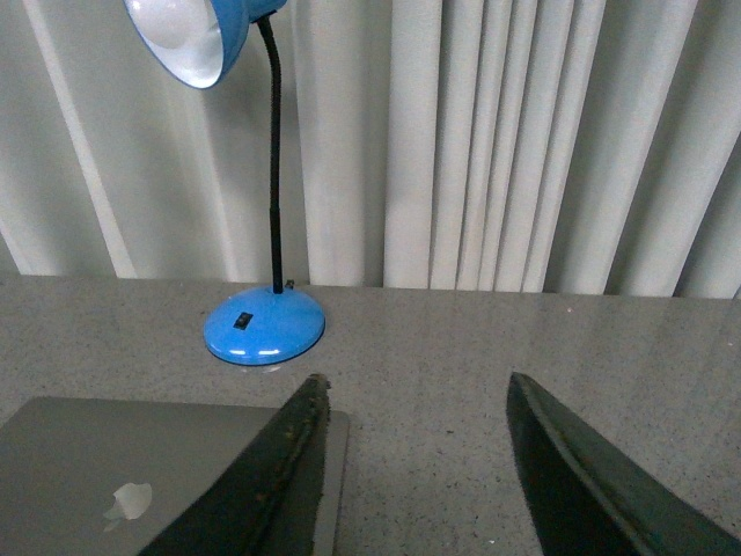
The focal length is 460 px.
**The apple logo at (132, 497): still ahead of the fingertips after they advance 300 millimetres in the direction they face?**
no

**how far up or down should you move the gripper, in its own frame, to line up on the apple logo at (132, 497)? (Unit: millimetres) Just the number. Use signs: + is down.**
247

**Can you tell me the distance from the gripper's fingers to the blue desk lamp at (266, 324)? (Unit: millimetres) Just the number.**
430

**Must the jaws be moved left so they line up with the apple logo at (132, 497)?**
yes

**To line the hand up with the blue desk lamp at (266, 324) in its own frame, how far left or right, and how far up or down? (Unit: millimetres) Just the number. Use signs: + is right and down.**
-125, 226

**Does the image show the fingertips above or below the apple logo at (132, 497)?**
above

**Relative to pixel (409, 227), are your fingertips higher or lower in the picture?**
lower

